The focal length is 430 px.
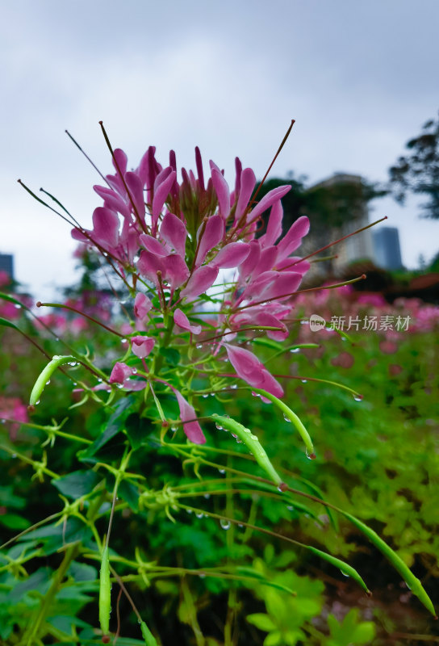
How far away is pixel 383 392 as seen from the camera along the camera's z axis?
187 cm

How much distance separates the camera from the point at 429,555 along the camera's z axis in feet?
3.18

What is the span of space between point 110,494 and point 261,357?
1.18 m

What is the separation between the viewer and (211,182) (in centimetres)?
56

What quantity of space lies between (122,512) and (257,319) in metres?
0.82

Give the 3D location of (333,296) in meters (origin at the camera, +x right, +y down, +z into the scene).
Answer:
(0.79, -0.18, 3.00)

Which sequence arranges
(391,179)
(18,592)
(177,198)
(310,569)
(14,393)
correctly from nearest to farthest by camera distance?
(177,198)
(18,592)
(310,569)
(14,393)
(391,179)

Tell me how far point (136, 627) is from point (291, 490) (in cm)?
94

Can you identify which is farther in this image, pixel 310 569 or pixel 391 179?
pixel 391 179

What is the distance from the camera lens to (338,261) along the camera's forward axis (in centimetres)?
871

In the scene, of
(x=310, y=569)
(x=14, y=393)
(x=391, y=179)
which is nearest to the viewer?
(x=310, y=569)

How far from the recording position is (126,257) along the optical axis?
1.80ft

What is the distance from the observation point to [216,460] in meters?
1.07

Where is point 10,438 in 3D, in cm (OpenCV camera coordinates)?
(-62, 34, 128)

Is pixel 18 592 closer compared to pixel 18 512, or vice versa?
pixel 18 592

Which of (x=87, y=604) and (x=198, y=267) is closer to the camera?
(x=198, y=267)

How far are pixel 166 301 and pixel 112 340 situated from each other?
1515mm

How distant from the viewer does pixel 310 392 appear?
142 cm

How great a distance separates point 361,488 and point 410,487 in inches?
4.9

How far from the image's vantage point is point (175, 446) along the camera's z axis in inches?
24.0

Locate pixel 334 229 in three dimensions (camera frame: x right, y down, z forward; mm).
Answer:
(3278, -2657, 12352)

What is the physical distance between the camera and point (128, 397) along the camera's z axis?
538 mm

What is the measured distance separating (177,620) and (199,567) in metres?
0.21
